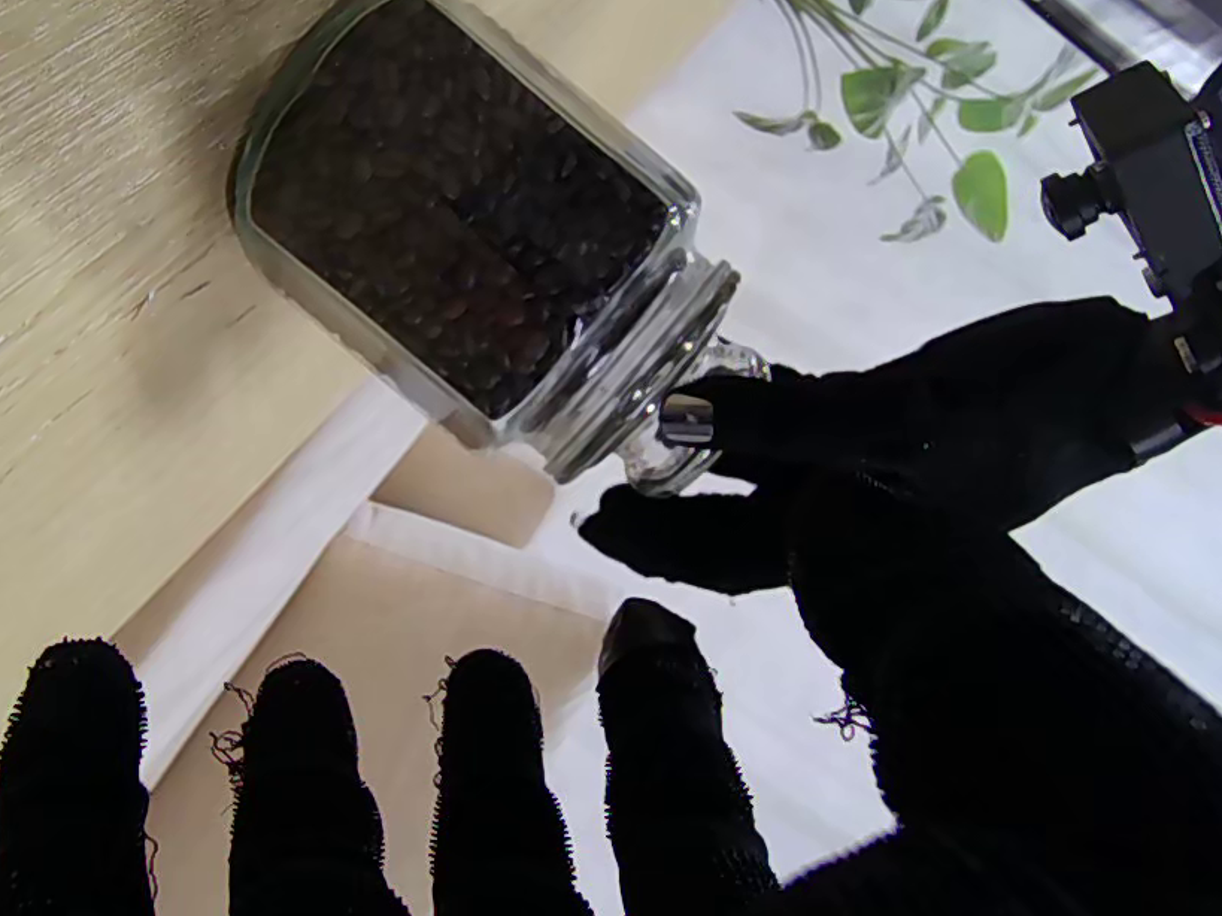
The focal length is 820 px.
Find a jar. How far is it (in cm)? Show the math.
Position in the image: (464, 200)
Opposite edges: (277, 69), (669, 387)
Size in pixels = √((669 - 277)² + (387 - 69)²) = 505 px
Real size ≈ 15.0 cm
Depth = focal length · real size / size in pixels = 820 · 15.0 / 505 = 24.4 cm
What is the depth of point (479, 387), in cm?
25.2
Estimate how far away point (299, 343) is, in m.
0.44
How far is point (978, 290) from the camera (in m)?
0.86
